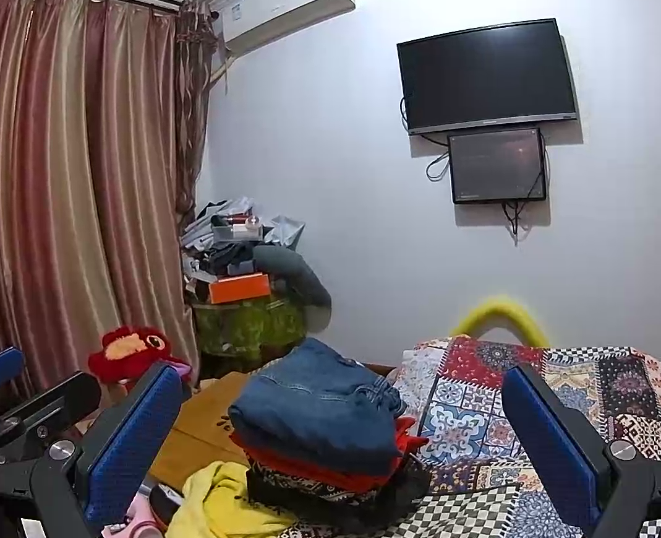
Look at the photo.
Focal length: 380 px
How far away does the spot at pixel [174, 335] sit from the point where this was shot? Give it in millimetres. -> 1849 mm
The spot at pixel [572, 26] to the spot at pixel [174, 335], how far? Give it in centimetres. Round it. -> 237 cm
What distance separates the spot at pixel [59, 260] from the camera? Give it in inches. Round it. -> 56 in
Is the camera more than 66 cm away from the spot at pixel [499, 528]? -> No
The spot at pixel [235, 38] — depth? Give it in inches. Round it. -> 75 in
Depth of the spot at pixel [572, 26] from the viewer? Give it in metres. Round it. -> 1.10 m
